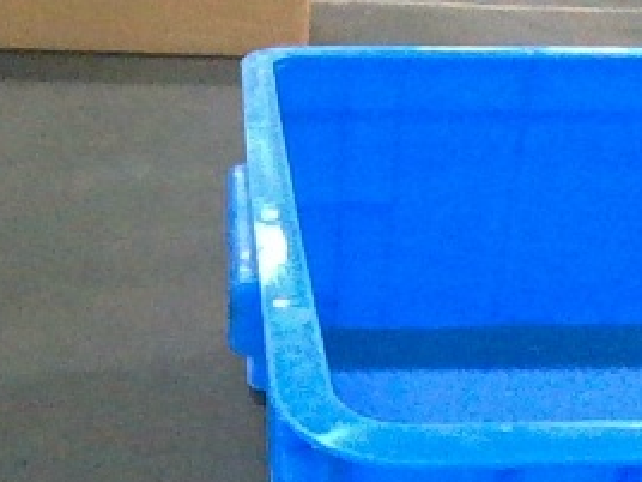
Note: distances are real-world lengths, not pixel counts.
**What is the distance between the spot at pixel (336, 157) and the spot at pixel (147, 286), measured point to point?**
18.8 centimeters.

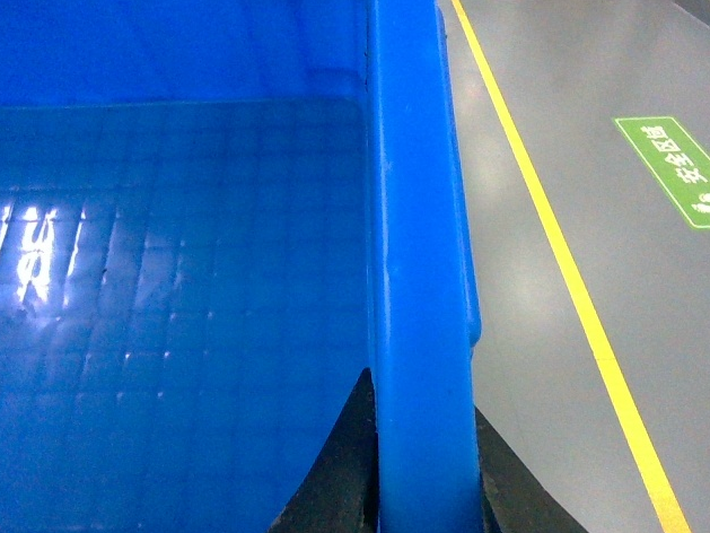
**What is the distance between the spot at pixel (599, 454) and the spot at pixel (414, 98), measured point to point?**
126.4 centimeters.

